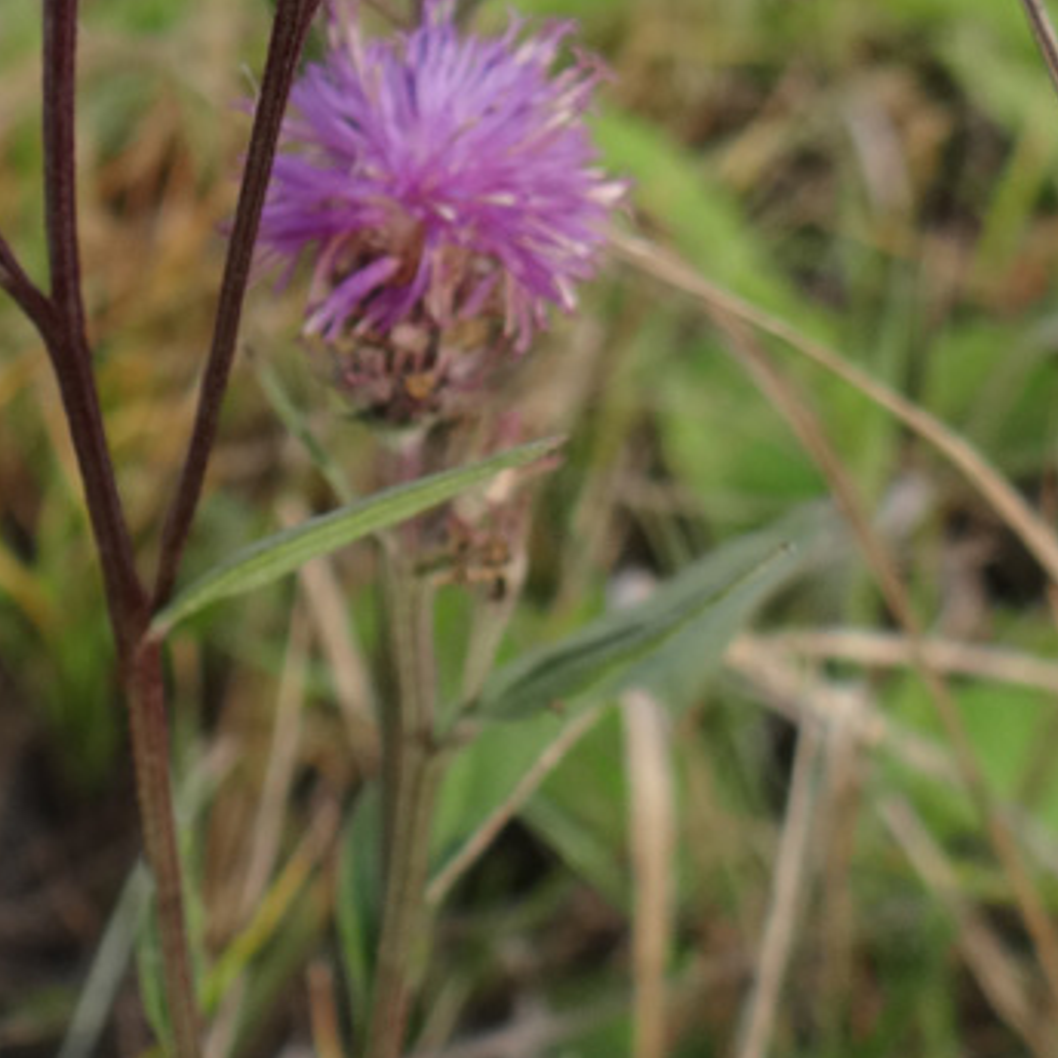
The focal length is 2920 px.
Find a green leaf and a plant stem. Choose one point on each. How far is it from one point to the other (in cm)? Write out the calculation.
Green leaf: at (339, 530), depth ≈ 13.0 cm
Plant stem: at (121, 564), depth ≈ 14.2 cm
Gap in the image plane ≈ 1.1 cm
Depth gap = 14.2 − 13.0 = 1.2 cm
Total distance = √(gap in the image plane² + depth gap²) = √(1.1² + 1.2²) = 1.6 cm
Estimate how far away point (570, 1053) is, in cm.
20.7
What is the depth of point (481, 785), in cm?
17.9
